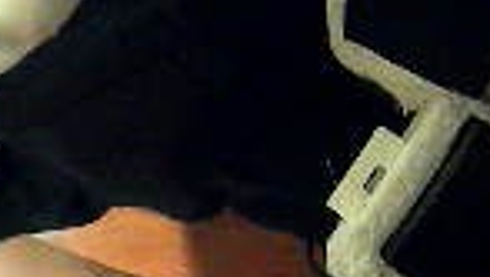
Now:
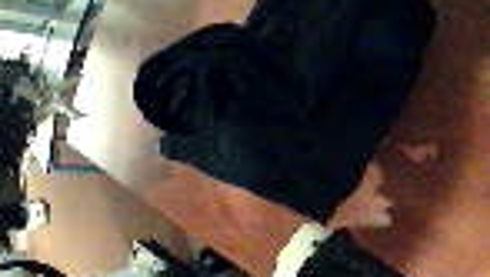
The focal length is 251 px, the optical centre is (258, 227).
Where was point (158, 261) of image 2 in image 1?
out of view
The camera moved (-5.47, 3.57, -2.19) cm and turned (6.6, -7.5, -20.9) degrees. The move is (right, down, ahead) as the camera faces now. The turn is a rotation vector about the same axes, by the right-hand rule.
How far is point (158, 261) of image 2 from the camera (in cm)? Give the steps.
Same point in image 1: out of view, so can't triangulate
Depth by eye: about 52.1 cm
